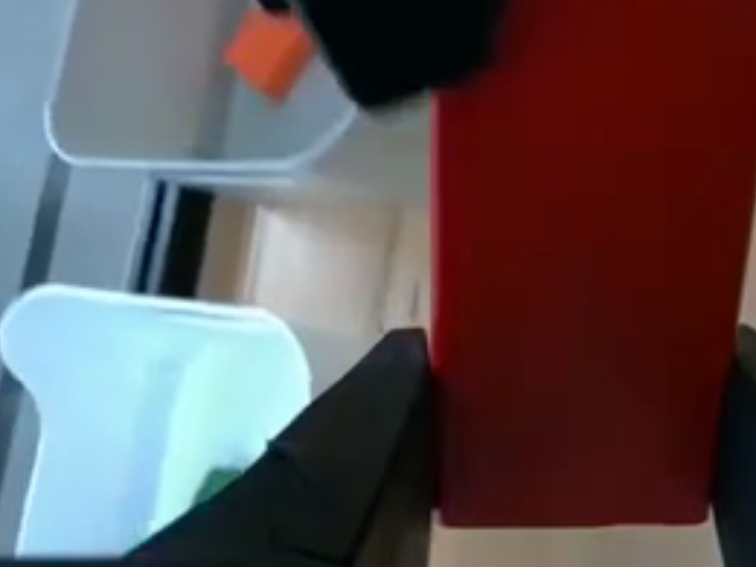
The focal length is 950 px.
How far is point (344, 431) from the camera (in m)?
0.077
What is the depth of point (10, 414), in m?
1.674
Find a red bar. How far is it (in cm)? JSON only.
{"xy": [600, 222], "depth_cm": 8.5}
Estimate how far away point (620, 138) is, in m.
0.082
